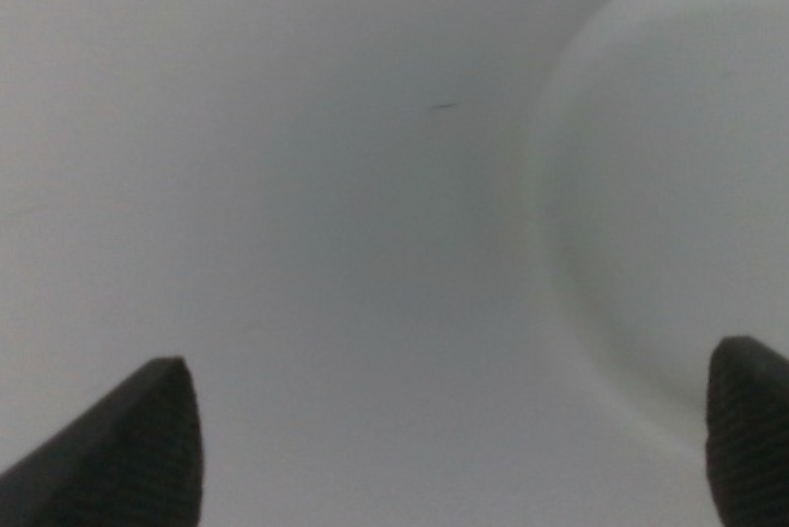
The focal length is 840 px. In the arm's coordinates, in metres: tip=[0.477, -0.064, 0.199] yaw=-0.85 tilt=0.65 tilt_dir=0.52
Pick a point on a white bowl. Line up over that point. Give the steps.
White bowl: pixel (765, 195)
Spot straight below the gripper: (379, 422)
Offset right in the image ≈ 0.145 m
Offset up in the image ≈ 0.077 m
Image right, in the arm's axes = (cos(yaw), sin(yaw)) = (cos(-0.85), sin(-0.85)) = (0.660, -0.751)
Image up, in the arm's axes = (-sin(yaw), cos(yaw)) = (0.751, 0.660)
Move = offset right × image right + offset up × image up = 0.145 × (0.660, -0.751) + 0.077 × (0.751, 0.660) = (0.154, -0.058) m
Target = tip + move = (0.477, -0.064) + (0.154, -0.058) = (0.631, -0.122) m
Distance to move = √(0.154² + (-0.058)²) = 0.165 m
Lined up before moving (within 0.02 m)? 0.165 ≥ 0.02, so no
